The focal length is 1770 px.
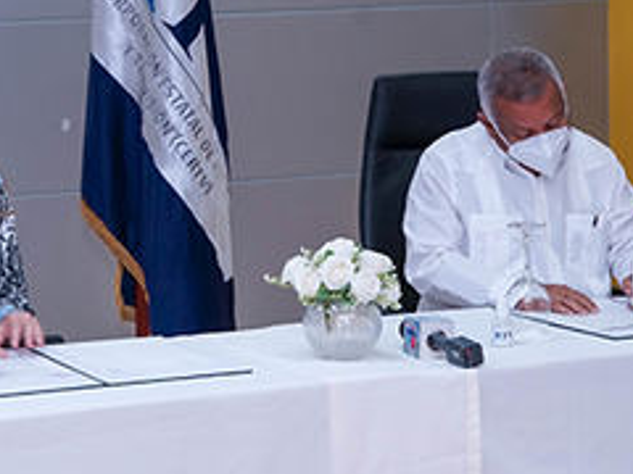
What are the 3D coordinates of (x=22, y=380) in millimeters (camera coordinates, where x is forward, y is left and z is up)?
(2706, 453, -222)

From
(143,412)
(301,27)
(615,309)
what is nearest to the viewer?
(143,412)

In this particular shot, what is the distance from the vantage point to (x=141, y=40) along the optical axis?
4678mm

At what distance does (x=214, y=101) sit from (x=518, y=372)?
209 centimetres

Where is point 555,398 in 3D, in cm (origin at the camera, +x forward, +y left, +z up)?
(287, -38, -26)

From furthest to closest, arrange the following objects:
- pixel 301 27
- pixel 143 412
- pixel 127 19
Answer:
pixel 301 27, pixel 127 19, pixel 143 412

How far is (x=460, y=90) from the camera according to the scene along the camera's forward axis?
409 cm

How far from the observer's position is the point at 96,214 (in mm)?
4732

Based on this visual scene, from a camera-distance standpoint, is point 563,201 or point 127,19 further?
point 127,19

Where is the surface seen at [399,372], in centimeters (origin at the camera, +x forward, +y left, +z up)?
(278, -13, -21)

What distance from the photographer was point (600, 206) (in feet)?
12.8

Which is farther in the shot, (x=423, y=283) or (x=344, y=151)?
(x=344, y=151)

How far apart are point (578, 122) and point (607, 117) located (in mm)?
132

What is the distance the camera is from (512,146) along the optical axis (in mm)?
3780

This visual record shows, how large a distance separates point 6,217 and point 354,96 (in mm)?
2814

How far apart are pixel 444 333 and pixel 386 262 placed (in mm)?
149

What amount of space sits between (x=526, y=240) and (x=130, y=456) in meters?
1.37

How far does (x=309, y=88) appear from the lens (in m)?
5.86

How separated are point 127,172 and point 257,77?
1156 mm

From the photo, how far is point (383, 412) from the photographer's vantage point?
108 inches

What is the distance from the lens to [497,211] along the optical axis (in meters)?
3.78

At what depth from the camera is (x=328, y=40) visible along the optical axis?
19.2ft

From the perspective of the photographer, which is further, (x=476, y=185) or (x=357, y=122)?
(x=357, y=122)
